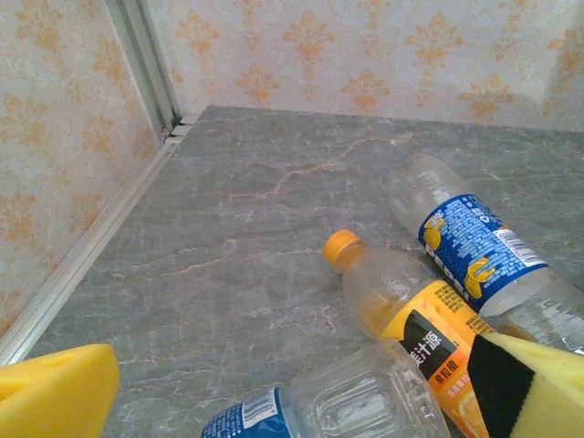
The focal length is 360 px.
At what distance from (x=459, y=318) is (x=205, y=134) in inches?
14.66

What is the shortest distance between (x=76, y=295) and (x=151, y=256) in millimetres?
69

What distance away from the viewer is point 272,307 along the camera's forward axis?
0.293m

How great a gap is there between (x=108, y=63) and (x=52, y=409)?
45.5 cm

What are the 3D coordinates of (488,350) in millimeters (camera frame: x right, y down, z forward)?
(47, 31, 84)

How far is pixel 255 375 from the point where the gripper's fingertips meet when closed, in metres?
0.181

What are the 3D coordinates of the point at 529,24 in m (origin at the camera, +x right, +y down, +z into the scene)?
(0.247, -0.200, 0.363)

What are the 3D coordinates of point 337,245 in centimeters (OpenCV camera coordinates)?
(3.8, 2.0, 27.7)

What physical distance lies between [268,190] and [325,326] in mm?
166

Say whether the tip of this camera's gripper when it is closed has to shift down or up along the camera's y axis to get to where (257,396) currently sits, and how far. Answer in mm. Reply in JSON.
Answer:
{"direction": "down", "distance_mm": 62}

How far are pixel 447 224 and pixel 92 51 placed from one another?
41.4cm

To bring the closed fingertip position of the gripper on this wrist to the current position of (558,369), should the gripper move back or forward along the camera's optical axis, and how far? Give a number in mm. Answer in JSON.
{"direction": "back", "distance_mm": 25}

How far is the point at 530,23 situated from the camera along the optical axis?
1.190 feet

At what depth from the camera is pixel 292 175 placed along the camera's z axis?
15.87 inches

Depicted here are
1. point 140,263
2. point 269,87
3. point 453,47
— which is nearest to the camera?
point 140,263

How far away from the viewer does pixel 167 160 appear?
44.2cm

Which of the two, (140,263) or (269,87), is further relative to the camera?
(269,87)

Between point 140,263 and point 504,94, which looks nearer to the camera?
point 140,263

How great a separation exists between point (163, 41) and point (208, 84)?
7.6cm

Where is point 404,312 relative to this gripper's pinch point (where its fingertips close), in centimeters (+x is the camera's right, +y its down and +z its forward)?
(7.1, 2.2, 12.6)

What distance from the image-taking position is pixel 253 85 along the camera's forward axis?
485mm

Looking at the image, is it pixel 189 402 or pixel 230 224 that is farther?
pixel 230 224

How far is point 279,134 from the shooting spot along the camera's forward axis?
0.459 meters

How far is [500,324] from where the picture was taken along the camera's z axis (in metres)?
0.234

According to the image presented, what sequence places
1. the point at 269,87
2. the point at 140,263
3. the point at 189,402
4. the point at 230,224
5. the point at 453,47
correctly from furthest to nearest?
the point at 269,87 > the point at 453,47 > the point at 230,224 > the point at 140,263 > the point at 189,402

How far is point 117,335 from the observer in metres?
0.284

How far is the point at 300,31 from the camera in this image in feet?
1.379
